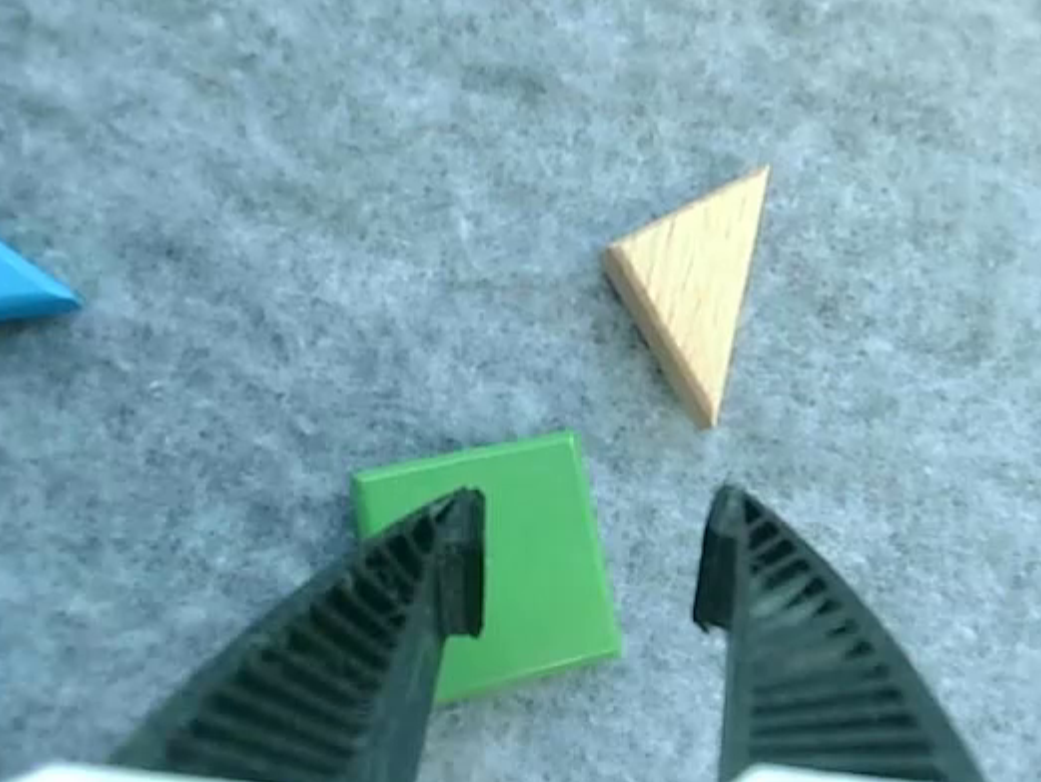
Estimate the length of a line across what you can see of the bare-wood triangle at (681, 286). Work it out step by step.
Physical span ≈ 2.4 cm
Endpoints: (607, 272), (744, 299)
Apparent span = √((744 - 607)² + (299 - 272)²) = 140 px
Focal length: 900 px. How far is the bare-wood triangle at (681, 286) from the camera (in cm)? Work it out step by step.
Depth = focal length × physical span / apparent span = 900 × 2.4 / 140 = 15.4 cm
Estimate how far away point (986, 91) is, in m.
0.184
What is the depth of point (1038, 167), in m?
0.183
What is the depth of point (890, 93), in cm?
17.9
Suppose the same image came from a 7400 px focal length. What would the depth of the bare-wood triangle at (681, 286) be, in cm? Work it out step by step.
Depth = focal length × physical span / apparent span = 7400 × 2.4 / 140 = 126.9 cm
